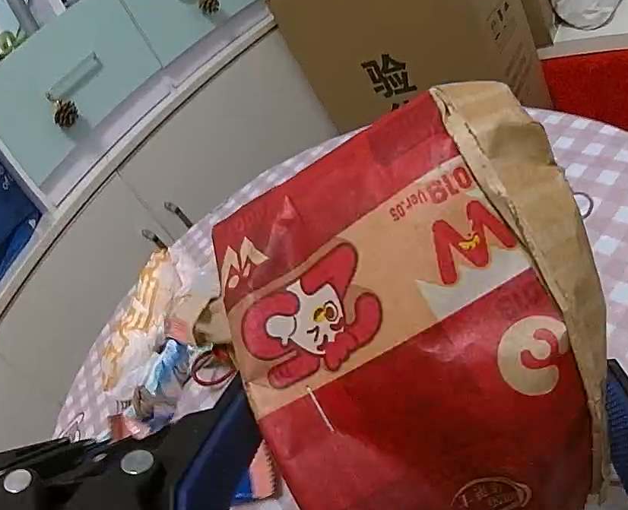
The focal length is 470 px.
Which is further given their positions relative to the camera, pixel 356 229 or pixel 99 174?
pixel 99 174

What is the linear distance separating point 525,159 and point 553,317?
0.033 metres

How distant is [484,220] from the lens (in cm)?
8.6

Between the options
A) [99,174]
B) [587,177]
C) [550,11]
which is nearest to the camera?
[587,177]

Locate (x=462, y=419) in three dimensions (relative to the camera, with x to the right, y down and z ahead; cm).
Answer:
(2.8, 3.2, 8.4)

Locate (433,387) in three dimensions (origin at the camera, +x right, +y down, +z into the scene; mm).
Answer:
(22, 26, 86)

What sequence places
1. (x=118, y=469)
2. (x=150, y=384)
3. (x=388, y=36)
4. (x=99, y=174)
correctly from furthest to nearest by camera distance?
(x=388, y=36) → (x=99, y=174) → (x=150, y=384) → (x=118, y=469)

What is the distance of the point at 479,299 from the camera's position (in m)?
0.084

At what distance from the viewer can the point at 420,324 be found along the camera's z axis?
0.088 metres

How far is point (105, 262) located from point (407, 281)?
2.640 ft

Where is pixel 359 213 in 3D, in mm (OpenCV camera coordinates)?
(9, -9, 97)

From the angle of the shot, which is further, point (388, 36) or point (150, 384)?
point (388, 36)

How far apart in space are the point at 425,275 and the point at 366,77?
982 mm

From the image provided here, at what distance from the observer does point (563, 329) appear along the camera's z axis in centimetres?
8.0

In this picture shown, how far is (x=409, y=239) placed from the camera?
0.297ft

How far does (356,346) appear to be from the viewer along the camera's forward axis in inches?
3.68

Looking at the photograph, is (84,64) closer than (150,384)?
No

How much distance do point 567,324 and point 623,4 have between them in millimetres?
1451

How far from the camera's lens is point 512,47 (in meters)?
0.878

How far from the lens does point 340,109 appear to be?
110.5 cm

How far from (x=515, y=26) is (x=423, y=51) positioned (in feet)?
0.825

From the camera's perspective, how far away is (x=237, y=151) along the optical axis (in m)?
0.982

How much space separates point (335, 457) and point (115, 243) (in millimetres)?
800
